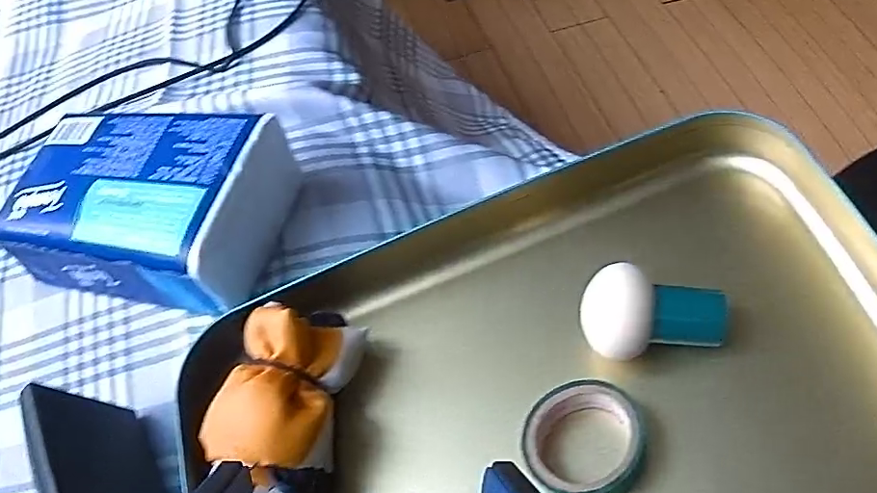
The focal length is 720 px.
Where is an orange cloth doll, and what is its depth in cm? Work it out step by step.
Position in the image: (277, 391)
Edge pixels: (207, 408), (333, 437)
Span in pixels = √((333 - 207)² + (437 - 408)²) = 129 px
Real span ≈ 5.3 cm
Distance = focal length × real span / span in pixels = 720 × 5.3 / 129 = 29.6 cm
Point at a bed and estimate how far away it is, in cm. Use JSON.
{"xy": [92, 2], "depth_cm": 58.4}
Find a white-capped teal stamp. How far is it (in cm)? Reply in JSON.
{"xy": [650, 310], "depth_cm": 25.8}
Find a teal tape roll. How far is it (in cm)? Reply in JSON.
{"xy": [584, 435], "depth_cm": 26.9}
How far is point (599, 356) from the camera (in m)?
0.289
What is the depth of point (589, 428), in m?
0.269
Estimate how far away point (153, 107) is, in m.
0.455
